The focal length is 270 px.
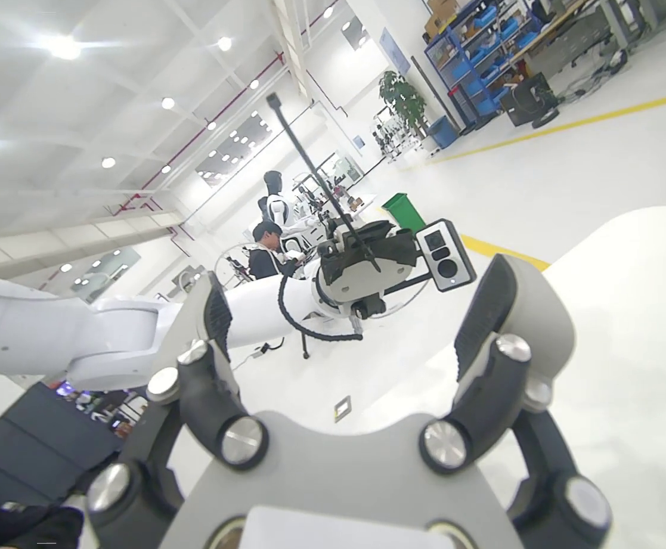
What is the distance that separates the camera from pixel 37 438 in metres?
3.38

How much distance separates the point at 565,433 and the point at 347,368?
1.68 m

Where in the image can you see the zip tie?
(310,162)

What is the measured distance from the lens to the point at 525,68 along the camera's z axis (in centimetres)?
299.2

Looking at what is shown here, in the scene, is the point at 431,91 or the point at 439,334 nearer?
the point at 439,334

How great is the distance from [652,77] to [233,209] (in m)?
6.66

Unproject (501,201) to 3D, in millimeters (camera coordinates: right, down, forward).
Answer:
(1365, -597, 2023)

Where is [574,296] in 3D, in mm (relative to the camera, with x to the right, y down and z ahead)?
(334, 29, 353)

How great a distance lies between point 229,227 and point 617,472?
6933 millimetres

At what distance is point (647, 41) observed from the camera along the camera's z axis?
2.35 m

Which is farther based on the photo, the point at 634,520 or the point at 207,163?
the point at 207,163

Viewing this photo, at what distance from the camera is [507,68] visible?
3.17 meters

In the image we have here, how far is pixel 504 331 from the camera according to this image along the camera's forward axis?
2.96 inches

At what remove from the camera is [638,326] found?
0.907 ft

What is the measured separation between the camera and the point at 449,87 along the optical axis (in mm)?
3946

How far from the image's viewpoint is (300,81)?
19.212 ft

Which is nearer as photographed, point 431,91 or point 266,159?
point 431,91

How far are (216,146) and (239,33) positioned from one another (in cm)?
228.2
